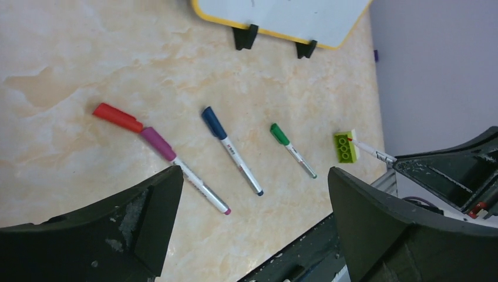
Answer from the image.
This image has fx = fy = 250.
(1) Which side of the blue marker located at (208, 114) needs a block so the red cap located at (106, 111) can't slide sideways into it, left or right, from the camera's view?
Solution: Left
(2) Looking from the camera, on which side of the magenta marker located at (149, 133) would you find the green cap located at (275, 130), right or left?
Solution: Right
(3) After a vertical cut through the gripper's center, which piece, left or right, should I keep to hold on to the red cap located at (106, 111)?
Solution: Left
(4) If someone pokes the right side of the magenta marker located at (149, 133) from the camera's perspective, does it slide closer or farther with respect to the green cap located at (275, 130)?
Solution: Farther
